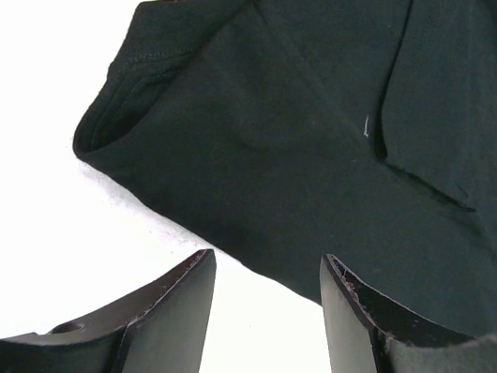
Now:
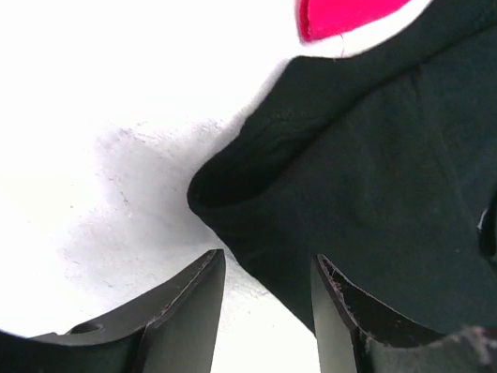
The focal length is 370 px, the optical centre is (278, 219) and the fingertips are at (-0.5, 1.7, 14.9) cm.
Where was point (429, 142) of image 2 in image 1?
[289, 62]
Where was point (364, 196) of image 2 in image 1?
[240, 120]
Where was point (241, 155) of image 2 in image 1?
[113, 100]
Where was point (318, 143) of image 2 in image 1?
[180, 77]
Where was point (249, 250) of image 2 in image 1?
[144, 185]
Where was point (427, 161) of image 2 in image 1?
[292, 79]
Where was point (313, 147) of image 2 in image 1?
[176, 81]
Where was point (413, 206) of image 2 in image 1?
[291, 123]
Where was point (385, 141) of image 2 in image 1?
[247, 66]
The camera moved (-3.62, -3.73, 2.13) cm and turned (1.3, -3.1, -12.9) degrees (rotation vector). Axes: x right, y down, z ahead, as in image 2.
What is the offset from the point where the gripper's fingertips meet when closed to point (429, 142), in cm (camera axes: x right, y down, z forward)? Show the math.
Same point in image 1: (289, 62)
Lens distortion: small
With the camera's turn undone = (289, 62) rotated by (-1.3, 3.1, 12.9) degrees = (342, 80)
Shift in x = 342 - 429 = -87 px
Pixels from centre = 342 - 278 = 64 px
Depth = (focal length * move right - pixels from centre * move ahead) / shift = (370 * (-3.62) - 64 * 2.13) / (-87) = (-1339.4 - 136.32) / (-87) = -1475.72 / (-87) = 17.0 cm
Right of the camera = (x - centre x) * depth / focal length = (429 - 278) * 17.0 / 370 = 6.9 cm
Down from the camera = (y - centre y) * depth / focal length = (142 - 219) * 17.0 / 370 = -3.5 cm
From the fingertips = (right, down, depth) - fingertips = (6.9, -3.5, 17.0) - (-0.5, 1.7, 14.9) = (7.4, -5.2, 2.1) cm
Between the fingers? no
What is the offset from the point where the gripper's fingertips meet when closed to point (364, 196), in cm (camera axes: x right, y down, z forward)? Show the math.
Same point in image 1: (240, 120)
Lens distortion: small
With the camera's turn undone = (240, 120) rotated by (-1.3, 3.1, 12.9) degrees = (282, 125)
Shift in x = 282 - 364 = -82 px
Pixels from centre = 282 - 278 = 4 px
Depth = (focal length * move right - pixels from centre * move ahead) / shift = (370 * (-3.62) - 4 * 2.13) / (-82) = (-1339.4 - 8.52) / (-82) = -1347.92 / (-82) = 16.4 cm
Right of the camera = (x - centre x) * depth / focal length = (364 - 278) * 16.4 / 370 = 3.8 cm
Down from the camera = (y - centre y) * depth / focal length = (196 - 219) * 16.4 / 370 = -1.0 cm
From the fingertips = (right, down, depth) - fingertips = (3.8, -1.0, 16.4) - (-0.5, 1.7, 14.9) = (4.3, -2.7, 1.5) cm
Between the fingers? no
